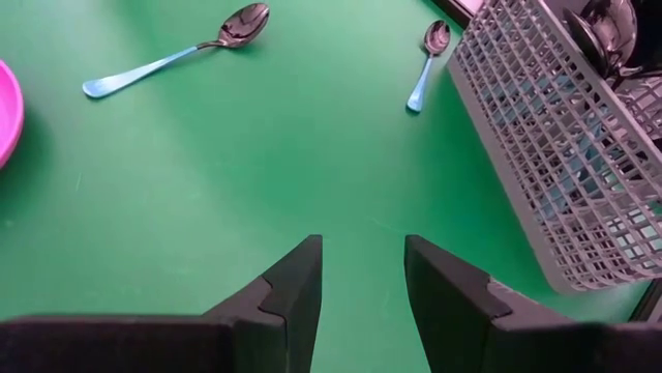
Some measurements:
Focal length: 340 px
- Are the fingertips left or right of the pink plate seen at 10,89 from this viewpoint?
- right
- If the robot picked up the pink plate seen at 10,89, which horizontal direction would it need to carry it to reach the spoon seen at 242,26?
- right
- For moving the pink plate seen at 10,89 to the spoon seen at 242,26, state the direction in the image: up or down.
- up
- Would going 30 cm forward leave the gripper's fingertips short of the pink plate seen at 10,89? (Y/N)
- N
